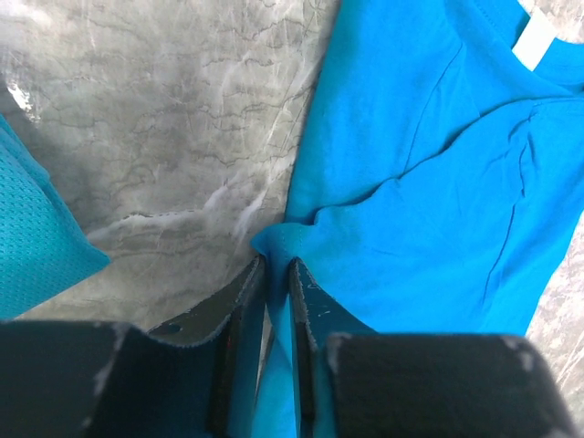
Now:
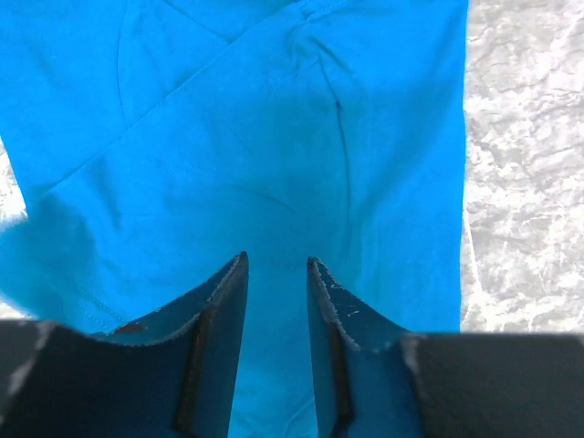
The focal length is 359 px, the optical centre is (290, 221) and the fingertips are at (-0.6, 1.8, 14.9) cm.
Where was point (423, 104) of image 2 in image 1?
[562, 208]
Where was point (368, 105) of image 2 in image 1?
[536, 198]
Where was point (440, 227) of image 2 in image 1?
[529, 298]
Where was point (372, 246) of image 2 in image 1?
[495, 304]
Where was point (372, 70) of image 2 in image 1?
[549, 172]
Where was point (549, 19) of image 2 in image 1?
out of view
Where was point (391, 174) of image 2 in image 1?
[526, 254]
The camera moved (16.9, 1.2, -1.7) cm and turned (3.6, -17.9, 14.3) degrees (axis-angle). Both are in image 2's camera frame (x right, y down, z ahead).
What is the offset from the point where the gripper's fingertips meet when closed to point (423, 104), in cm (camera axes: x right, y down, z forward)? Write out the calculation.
Same point in image 1: (562, 208)
Lens distortion: small
Without the rotation = (562, 208) rotated by (-3.6, 17.9, -14.3) degrees = (783, 121)
Disparity in x = 783 - 423 = 360 px
Pixels from centre = 783 - 290 = 493 px
Depth = (focal length × move right - pixels from centre × move ahead) / disparity = (359 × 16.9 - 493 × (-1.7)) / 360 = (6067.1 - (-838.1)) / 360 = 6905.2 / 360 = 19.2 cm
Right of the camera = (x - centre x) × depth / focal length = (423 - 290) × 19.2 / 359 = 7.1 cm
Down from the camera = (y - centre y) × depth / focal length = (104 - 221) × 19.2 / 359 = -6.3 cm
Offset = (right, down, depth) - fingertips = (7.1, -6.3, 19.2) - (-0.6, 1.8, 14.9) = (7.7, -8.1, 4.3) cm
Between the fingers? no
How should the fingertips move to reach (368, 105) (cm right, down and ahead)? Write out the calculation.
Same point in image 1: (536, 198)
Lens distortion: small
Without the rotation = (536, 198) rotated by (-3.6, 17.9, -14.3) degrees = (732, 120)
Disparity in x = 732 - 368 = 364 px
Pixels from centre = 732 - 290 = 442 px
Depth = (focal length × move right - pixels from centre × move ahead) / disparity = (359 × 16.9 - 442 × (-1.7)) / 364 = (6067.1 - (-751.4)) / 364 = 6818.5 / 364 = 18.7 cm
Right of the camera = (x - centre x) × depth / focal length = (368 - 290) × 18.7 / 359 = 4.1 cm
Down from the camera = (y - centre y) × depth / focal length = (105 - 221) × 18.7 / 359 = -6.0 cm
Offset = (right, down, depth) - fingertips = (4.1, -6.0, 18.7) - (-0.6, 1.8, 14.9) = (4.7, -7.8, 3.8) cm
Between the fingers? no
